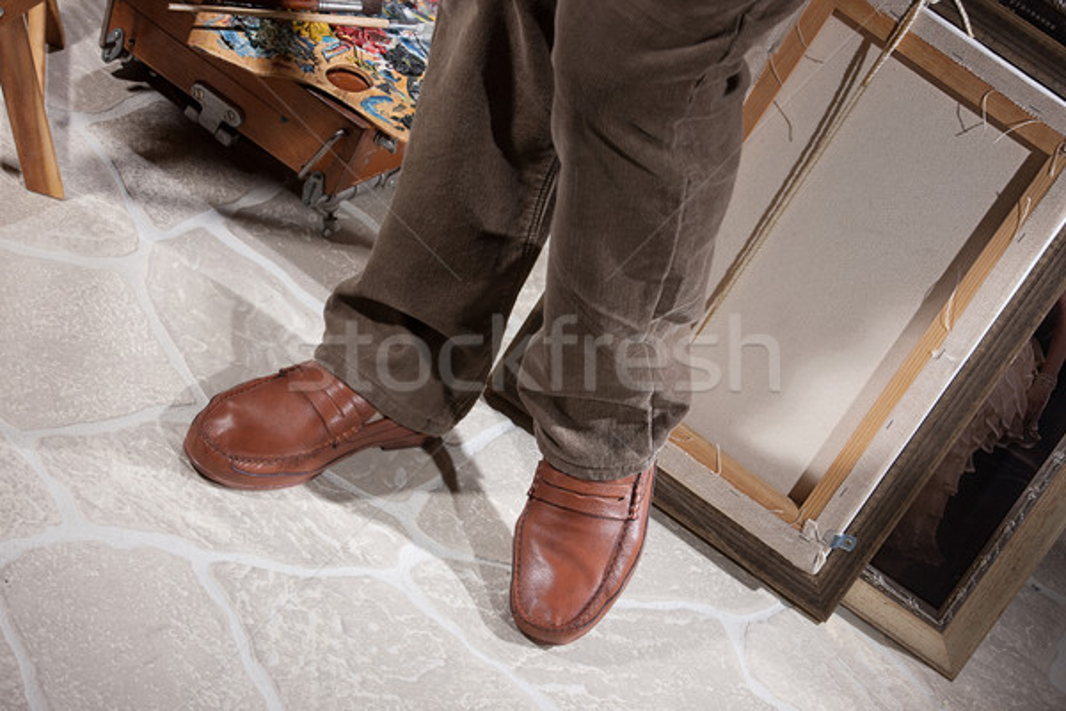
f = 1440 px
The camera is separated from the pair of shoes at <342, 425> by 162.9 cm.
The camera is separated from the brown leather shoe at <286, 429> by 159.4 cm.
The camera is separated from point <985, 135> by 163.8 cm.
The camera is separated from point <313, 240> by 201.0 cm.
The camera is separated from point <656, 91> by 128.5 cm.
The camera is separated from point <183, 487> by 158.5 cm.
